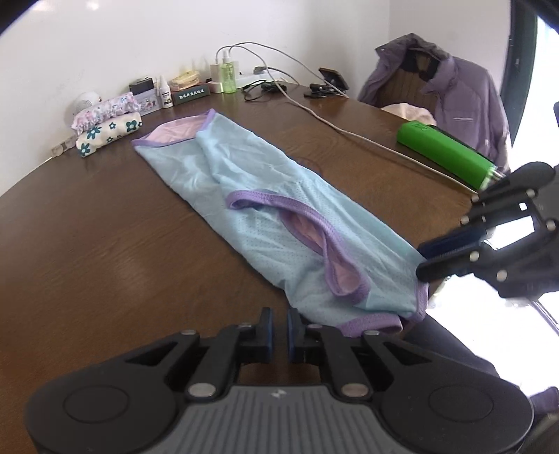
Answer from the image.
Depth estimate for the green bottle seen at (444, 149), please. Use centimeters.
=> The green bottle seen at (444, 149) sits about 30.5 cm away.
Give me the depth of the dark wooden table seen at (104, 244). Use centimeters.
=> About 23.2 cm.
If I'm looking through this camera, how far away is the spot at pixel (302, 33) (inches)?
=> That's 27.5 in.
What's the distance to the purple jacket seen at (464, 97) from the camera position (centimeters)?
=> Approximately 54.4 cm.
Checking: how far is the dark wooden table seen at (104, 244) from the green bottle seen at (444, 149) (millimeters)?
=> Just about 456 mm.
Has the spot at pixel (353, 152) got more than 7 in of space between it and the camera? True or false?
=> True
